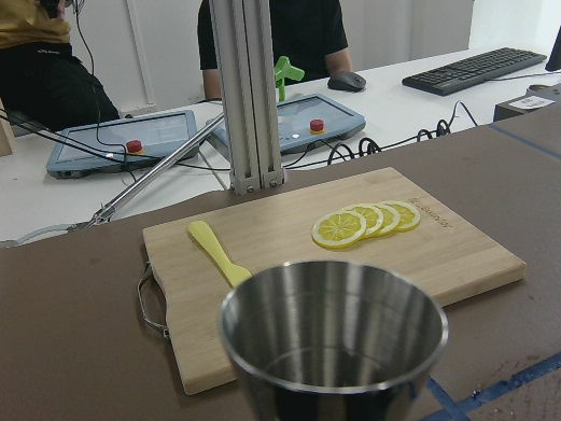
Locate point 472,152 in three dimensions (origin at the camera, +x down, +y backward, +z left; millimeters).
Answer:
(-84, -723, -278)

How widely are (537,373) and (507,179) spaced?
1.070 feet

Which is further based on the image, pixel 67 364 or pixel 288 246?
pixel 288 246

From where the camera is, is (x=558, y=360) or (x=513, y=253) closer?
(x=558, y=360)

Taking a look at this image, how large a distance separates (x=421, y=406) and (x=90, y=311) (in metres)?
0.312

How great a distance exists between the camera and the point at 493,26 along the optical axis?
2.280 meters

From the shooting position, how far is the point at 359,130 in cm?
106.0

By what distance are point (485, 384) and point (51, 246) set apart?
48.0cm

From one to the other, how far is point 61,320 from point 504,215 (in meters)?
0.484

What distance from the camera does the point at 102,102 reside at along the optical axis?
1.334 meters

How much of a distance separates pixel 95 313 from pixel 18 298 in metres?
0.092

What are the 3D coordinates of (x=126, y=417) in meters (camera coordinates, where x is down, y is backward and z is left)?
(0.155, -0.379, 0.115)

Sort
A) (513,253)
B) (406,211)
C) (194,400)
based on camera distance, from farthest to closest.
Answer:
(406,211) → (513,253) → (194,400)

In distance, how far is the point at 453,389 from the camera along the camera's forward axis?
1.241 feet

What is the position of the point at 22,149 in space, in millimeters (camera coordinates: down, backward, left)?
(-138, -1128, 581)

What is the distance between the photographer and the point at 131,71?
2381mm

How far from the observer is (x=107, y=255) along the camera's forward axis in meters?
0.562

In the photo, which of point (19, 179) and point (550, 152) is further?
point (19, 179)

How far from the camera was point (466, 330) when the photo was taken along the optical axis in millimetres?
428

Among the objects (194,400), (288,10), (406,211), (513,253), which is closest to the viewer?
(194,400)

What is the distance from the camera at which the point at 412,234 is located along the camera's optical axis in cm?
52.4

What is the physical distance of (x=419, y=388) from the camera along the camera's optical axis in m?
0.217

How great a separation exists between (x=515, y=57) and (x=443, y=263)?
3.856ft
